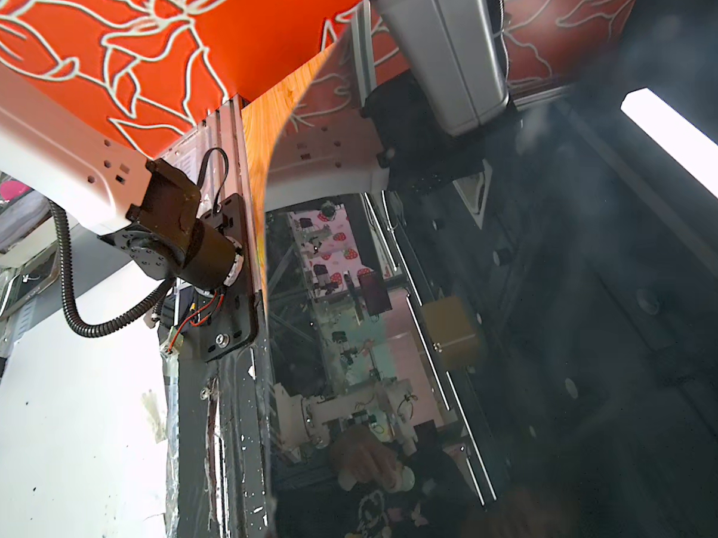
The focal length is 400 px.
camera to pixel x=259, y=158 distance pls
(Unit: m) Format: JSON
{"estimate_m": 0.530}

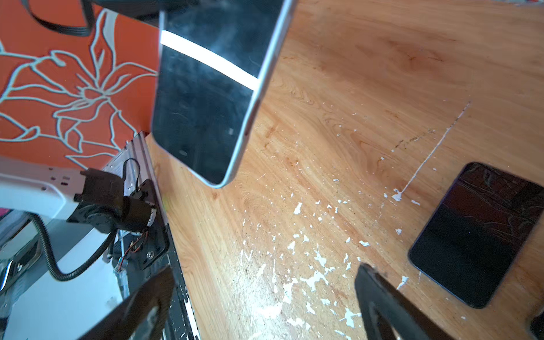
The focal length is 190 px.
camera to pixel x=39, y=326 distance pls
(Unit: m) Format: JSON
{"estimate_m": 0.428}

